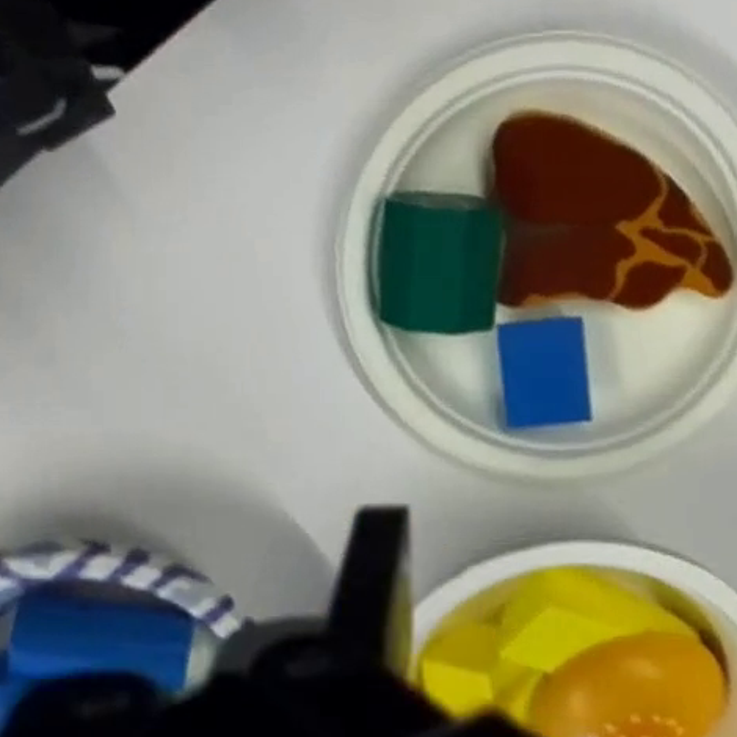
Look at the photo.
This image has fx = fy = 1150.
Measured across, the blue block @ (544, 366) comes to 30 mm.
A grasp on the green block @ (439, 248) requires a jaw opening of about 43 mm.
The camera is separated from the white bowl @ (670, 350) by 419 mm.
The depth of the green block @ (439, 248) is 380 mm.
The camera sees the blue block @ (544, 366) at a depth of 404 mm.
